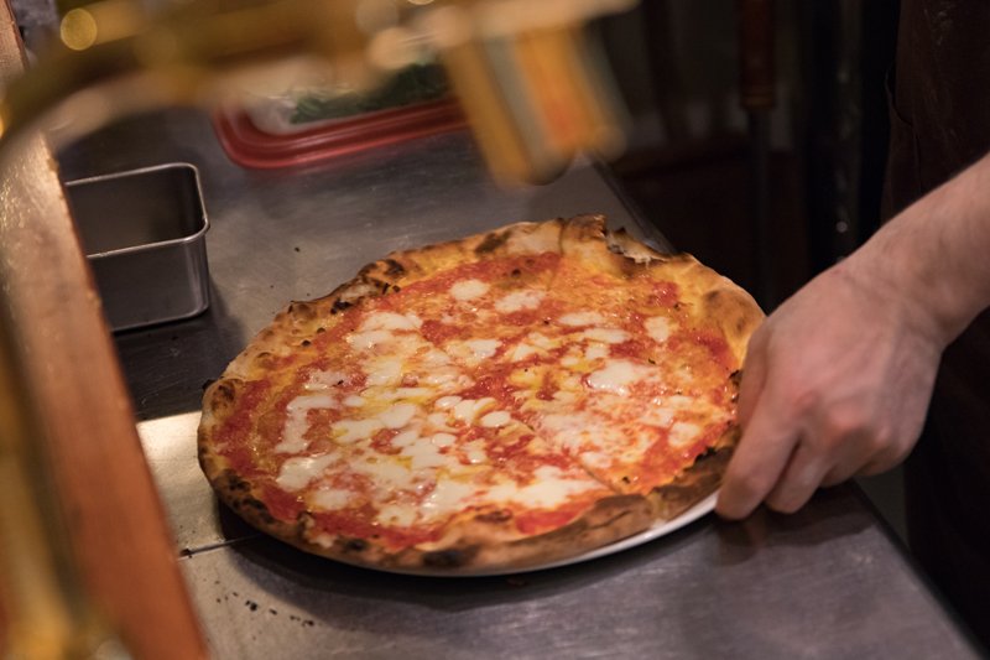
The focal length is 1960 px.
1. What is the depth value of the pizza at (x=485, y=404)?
Roughly 1077 millimeters.
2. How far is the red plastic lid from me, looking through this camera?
Roughly 1393 millimeters.
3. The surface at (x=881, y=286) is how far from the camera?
Roughly 970 millimeters.
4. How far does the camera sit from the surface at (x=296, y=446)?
Roughly 1056 millimeters.
